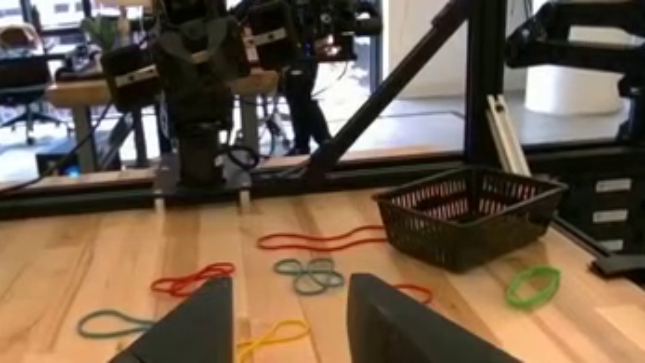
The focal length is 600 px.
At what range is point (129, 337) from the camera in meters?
0.458

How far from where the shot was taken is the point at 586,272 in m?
0.553

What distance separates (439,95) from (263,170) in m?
3.471

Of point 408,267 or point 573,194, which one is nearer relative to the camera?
point 408,267

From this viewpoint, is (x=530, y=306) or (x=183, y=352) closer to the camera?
(x=183, y=352)

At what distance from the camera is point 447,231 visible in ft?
1.775

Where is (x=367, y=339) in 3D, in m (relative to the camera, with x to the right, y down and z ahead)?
(0.007, 0.025, 0.095)

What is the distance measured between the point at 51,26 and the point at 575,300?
13.566ft

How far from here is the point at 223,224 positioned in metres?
0.682

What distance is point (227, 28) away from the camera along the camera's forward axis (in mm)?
564

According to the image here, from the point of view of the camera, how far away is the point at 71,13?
154.42 inches

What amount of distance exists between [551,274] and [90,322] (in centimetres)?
39.7

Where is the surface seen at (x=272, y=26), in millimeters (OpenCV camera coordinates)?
(-51, -152, 599)

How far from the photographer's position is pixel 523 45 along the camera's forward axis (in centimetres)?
100.8

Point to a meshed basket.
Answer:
(469, 215)

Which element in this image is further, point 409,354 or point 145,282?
point 145,282

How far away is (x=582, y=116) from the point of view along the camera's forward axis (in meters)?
3.815

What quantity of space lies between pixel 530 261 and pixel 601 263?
2.20 inches
